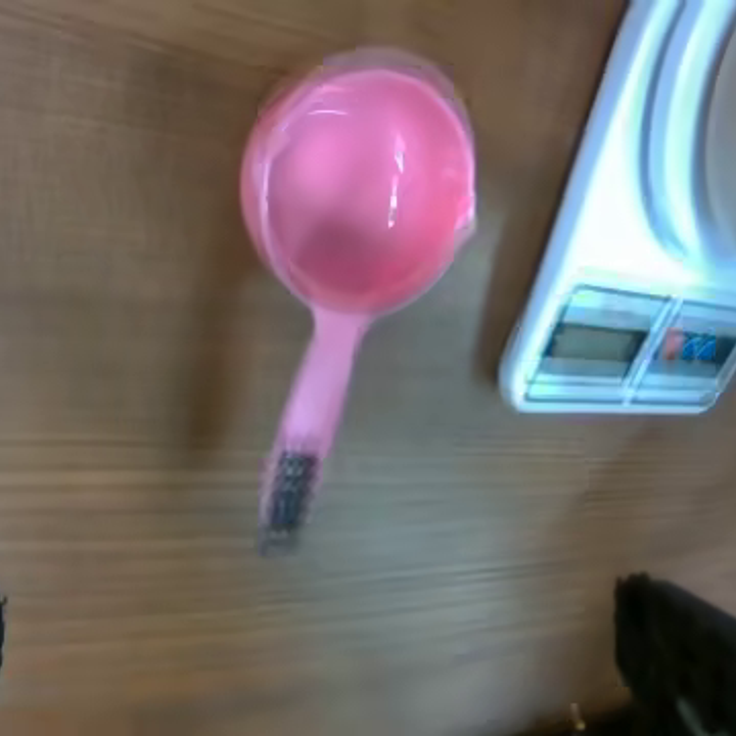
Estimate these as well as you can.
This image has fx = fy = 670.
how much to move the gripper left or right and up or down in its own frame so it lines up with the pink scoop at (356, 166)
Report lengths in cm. right: 1.1 cm and up: 3.6 cm
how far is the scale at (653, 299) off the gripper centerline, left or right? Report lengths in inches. right: 5.7 in
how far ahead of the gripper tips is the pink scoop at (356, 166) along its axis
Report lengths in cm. 15.9 cm
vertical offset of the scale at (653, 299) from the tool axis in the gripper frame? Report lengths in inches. down: 1.1 in
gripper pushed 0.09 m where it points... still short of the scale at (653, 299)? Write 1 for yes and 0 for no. 1
